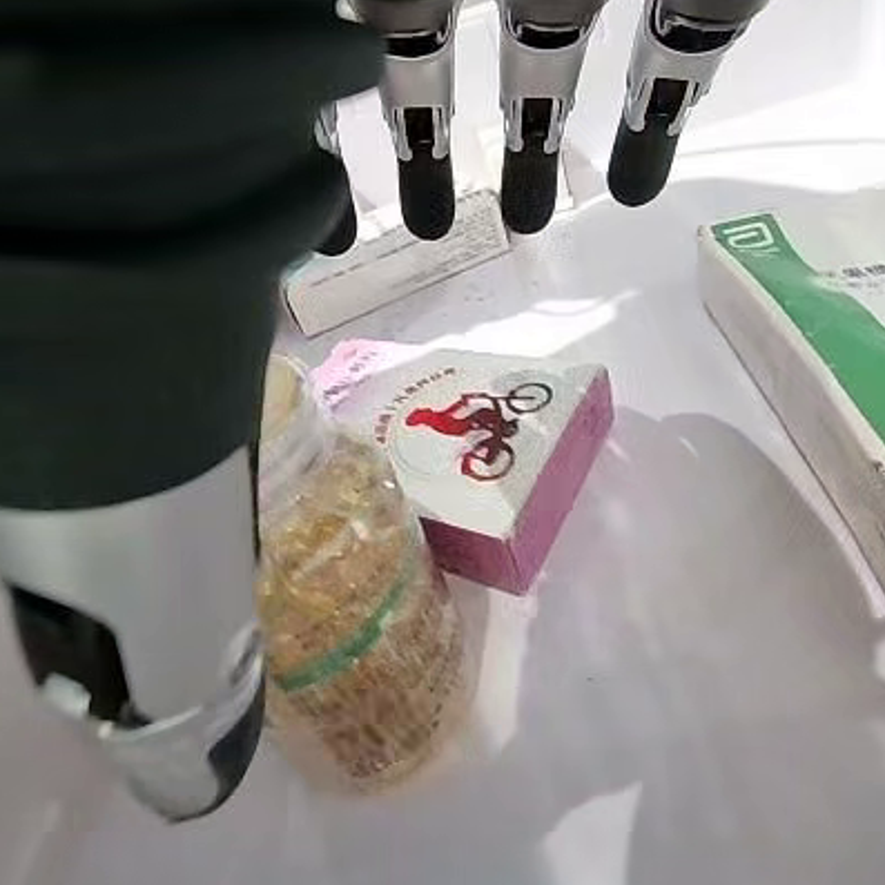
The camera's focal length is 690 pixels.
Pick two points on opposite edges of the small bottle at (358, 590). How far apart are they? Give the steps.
Physical size ≈ 8.1 cm
Opposite edges: (347, 430), (372, 788)
Apparent size = √((372 − 347)² + (788 − 430)²) = 359 px
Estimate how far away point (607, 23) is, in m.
0.403
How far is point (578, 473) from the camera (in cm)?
20.8
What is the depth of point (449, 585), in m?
0.196
